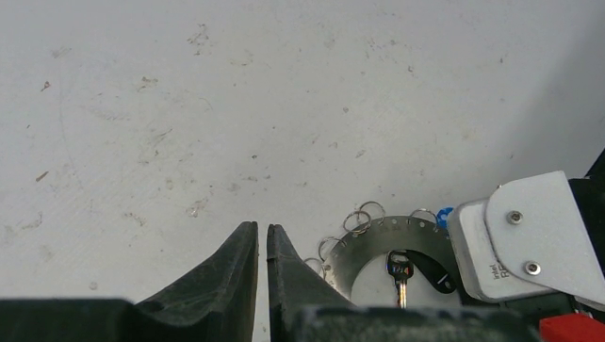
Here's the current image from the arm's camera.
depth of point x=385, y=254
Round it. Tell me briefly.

About 33 cm from the camera.

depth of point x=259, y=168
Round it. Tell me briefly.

About 35 cm from the camera.

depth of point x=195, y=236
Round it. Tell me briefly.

About 33 cm from the camera.

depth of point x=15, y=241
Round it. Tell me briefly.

About 32 cm from the camera.

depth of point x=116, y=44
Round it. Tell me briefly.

About 39 cm from the camera.

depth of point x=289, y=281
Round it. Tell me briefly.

About 9 cm from the camera.

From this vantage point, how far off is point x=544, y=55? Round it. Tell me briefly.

Depth: 41 cm.

